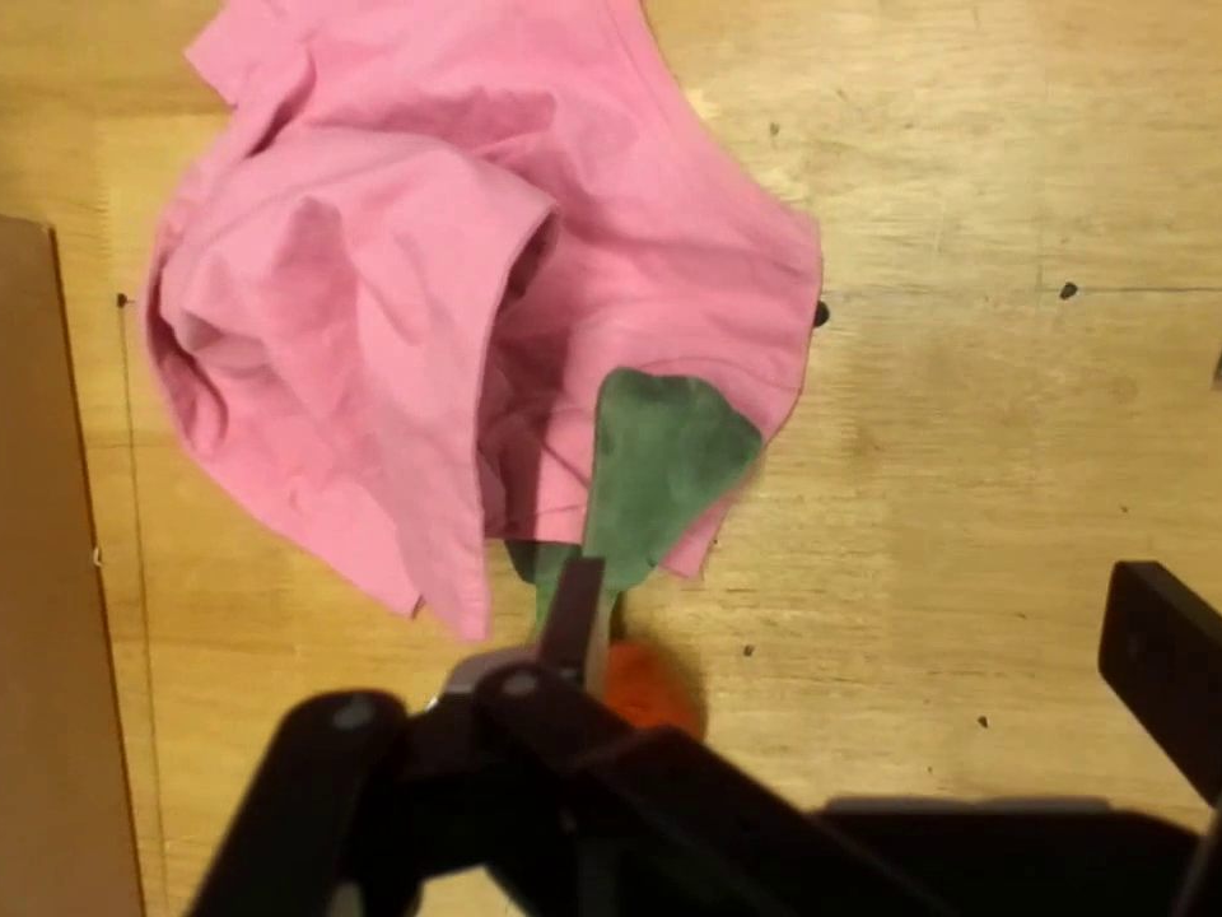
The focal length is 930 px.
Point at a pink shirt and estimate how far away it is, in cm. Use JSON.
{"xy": [466, 227], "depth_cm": 25.5}
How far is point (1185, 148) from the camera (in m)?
0.326
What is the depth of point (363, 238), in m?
0.268
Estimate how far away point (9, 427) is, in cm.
37.7
